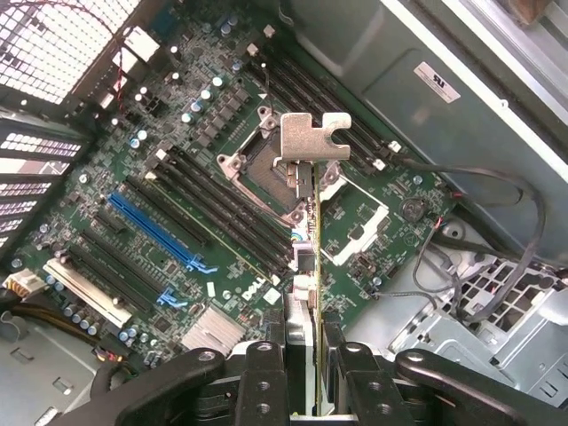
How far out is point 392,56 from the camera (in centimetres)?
21.9

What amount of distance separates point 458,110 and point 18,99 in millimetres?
282

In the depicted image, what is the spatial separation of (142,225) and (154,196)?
0.093 ft

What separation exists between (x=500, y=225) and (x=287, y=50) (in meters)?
0.250

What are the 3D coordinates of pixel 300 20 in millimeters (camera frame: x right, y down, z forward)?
(14, -156, 275)

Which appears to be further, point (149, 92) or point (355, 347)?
point (149, 92)

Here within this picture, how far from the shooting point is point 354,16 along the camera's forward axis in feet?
0.703

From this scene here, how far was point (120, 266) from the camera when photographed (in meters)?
0.316

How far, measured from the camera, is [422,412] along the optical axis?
0.097 meters

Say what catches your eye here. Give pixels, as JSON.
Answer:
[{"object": "gpu", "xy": [317, 294]}]

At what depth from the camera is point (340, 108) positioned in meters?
0.306

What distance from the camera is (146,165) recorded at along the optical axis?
307 mm

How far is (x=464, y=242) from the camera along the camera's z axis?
13.48 inches

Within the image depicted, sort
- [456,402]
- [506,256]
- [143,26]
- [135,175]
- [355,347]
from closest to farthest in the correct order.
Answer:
1. [456,402]
2. [355,347]
3. [143,26]
4. [135,175]
5. [506,256]

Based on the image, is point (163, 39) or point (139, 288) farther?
point (139, 288)

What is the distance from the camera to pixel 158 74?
30.0 cm

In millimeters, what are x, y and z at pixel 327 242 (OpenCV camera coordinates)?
(41, 23, 323)

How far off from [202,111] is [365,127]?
14.3 cm
